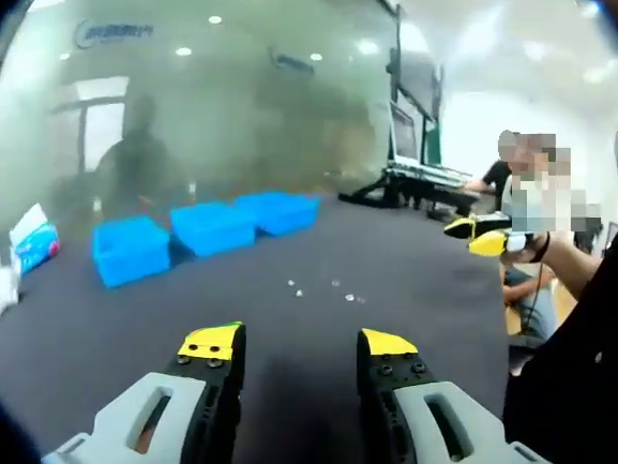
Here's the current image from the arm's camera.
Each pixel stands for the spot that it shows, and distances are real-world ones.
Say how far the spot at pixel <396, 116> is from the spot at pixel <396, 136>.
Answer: 9.8 centimeters
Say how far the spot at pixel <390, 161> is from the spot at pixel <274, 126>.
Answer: 42.4 centimeters
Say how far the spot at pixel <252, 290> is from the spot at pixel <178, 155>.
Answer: 45.4 centimeters
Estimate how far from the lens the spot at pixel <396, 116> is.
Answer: 77.7 centimeters
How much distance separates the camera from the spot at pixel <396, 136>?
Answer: 77.1 centimeters
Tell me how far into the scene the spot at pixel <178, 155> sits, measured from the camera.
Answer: 50.2 centimeters
